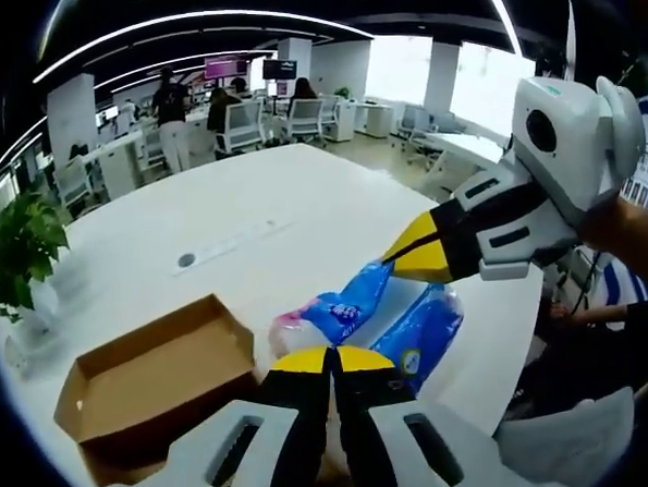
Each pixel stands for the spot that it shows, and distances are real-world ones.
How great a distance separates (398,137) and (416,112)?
1356 mm

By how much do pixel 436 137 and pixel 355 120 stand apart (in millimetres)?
3226

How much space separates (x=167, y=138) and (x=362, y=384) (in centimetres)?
286.7

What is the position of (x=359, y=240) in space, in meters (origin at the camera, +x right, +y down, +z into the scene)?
(0.078, -0.007, 0.499)

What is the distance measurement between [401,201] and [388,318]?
58.6 centimetres

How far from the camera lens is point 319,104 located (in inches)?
106.96

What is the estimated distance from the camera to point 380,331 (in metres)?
0.13

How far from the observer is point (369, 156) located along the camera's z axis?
11.185 ft

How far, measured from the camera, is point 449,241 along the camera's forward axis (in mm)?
125

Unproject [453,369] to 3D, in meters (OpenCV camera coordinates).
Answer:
(0.192, 0.190, 0.267)

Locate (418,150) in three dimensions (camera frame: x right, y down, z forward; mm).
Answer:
(1647, -1629, 3576)

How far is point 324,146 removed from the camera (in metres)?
3.70

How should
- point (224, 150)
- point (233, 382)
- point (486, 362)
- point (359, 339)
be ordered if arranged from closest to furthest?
point (359, 339) → point (233, 382) → point (486, 362) → point (224, 150)

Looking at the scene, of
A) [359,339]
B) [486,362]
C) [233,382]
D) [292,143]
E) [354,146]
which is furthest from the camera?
[354,146]

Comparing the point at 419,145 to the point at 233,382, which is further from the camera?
the point at 419,145

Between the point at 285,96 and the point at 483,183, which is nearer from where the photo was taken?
the point at 483,183

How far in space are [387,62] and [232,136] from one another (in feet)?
14.05

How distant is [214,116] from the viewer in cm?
202.8

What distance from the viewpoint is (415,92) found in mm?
3909

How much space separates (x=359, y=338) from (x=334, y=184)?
637 mm

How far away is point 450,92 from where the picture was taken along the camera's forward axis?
11.092 feet

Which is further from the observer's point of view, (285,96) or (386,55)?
(386,55)

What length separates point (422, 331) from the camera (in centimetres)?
12.6
